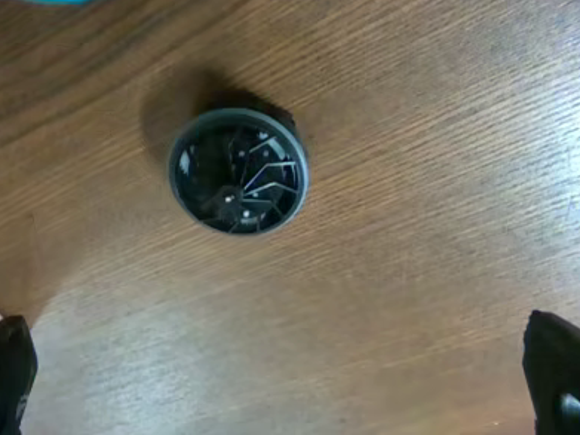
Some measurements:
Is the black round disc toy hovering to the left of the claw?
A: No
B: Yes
B
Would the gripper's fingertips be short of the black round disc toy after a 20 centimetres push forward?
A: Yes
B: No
B
